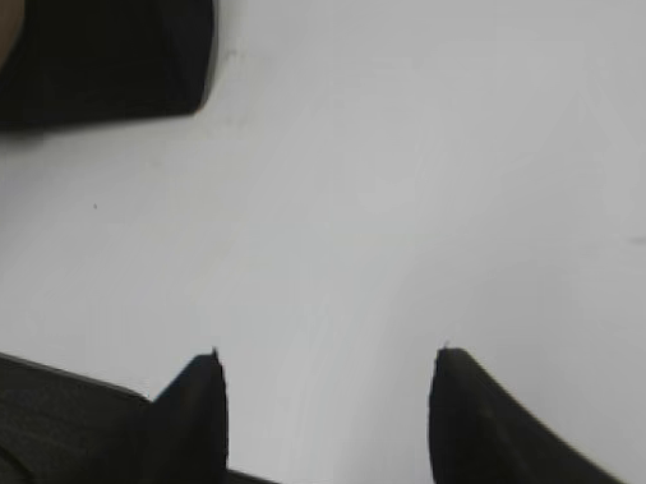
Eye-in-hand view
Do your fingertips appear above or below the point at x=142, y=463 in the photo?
above
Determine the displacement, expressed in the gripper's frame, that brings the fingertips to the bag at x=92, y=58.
left: 0.131 meters, up: 0.035 meters, forward: 0.284 meters
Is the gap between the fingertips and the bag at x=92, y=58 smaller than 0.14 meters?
no
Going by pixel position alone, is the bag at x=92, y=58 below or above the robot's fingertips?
above
